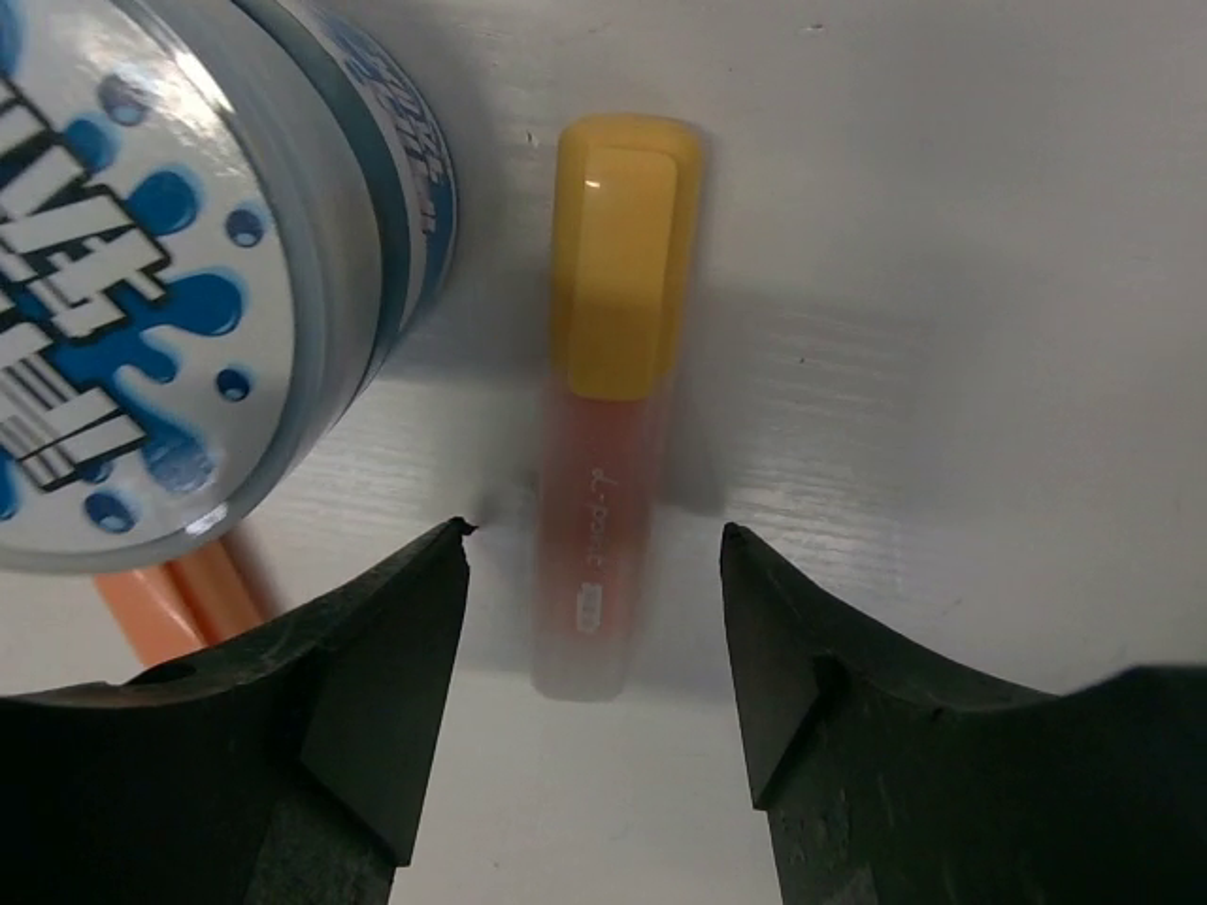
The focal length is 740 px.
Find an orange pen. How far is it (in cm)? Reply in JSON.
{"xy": [630, 170], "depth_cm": 11.4}
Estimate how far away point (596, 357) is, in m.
0.13
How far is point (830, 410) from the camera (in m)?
0.15
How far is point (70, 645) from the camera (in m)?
0.17
